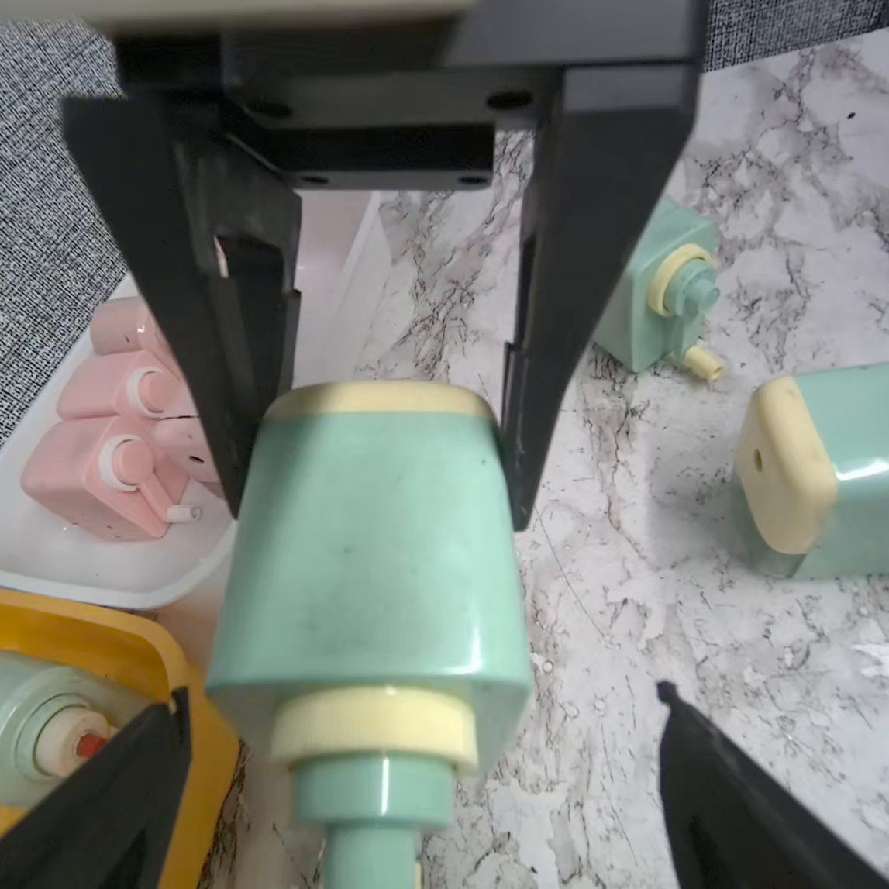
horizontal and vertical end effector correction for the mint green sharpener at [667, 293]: 13 centimeters to the right, 3 centimeters up.
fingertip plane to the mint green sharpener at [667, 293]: 21 centimeters.
